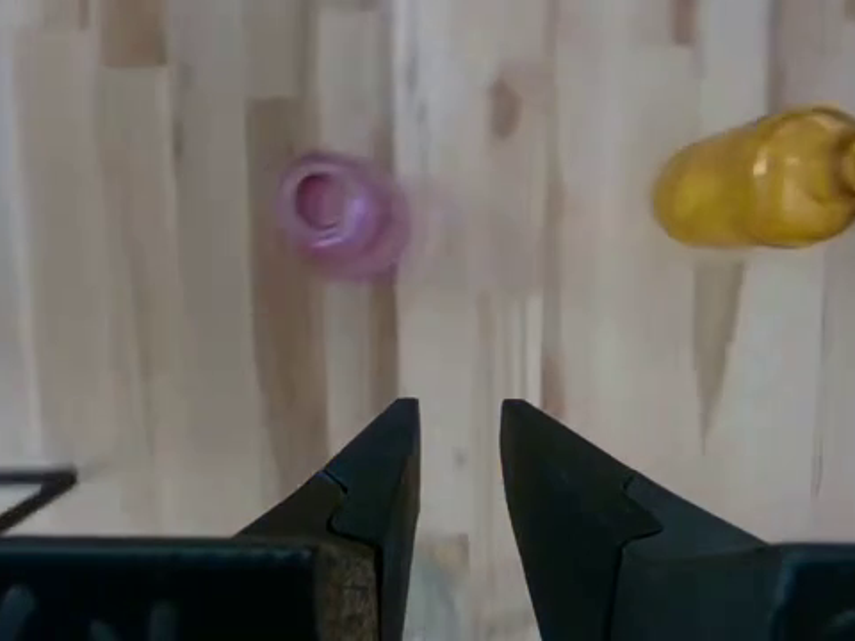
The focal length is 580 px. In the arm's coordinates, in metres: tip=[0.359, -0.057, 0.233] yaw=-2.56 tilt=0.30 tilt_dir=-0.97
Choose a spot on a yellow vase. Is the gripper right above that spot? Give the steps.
Yellow vase: at (777, 180)
Spot straight below the gripper: (437, 338)
Offset right in the image ≈ 0.148 m
Offset up in the image ≈ 0.075 m
Image right, in the arm's axes = (cos(yaw), sin(yaw)) = (cos(-2.56), sin(-2.56)) = (-0.836, -0.549)
Image up, in the arm's axes = (-sin(yaw), cos(yaw)) = (0.549, -0.836)
Move = offset right · image right + offset up · image up = 0.148 · (-0.836, -0.549) + 0.075 · (0.549, -0.836) = (-0.083, -0.144) m
New position = tip + move = (0.359, -0.057) + (-0.083, -0.144) = (0.276, -0.201) m
Distance to move = √((-0.083)² + (-0.144)²) = 0.166 m
Lined up (within 0.02 m)? 0.166 ≥ 0.02, so no
